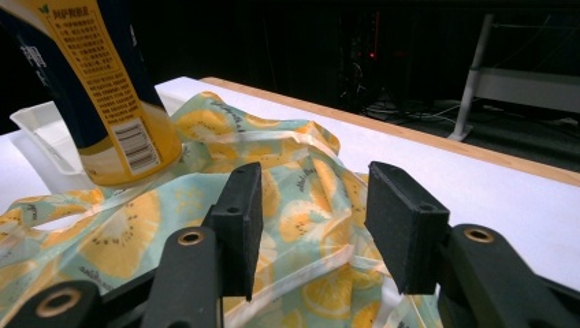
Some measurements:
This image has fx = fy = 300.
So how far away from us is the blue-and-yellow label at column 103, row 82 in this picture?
15.3 centimetres
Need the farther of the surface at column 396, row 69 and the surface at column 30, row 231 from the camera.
the surface at column 396, row 69
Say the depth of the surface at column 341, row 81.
176.7 centimetres
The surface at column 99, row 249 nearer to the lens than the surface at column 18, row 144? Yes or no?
yes
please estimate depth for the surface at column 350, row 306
20.1 centimetres
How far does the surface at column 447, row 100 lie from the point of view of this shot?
193.5 centimetres
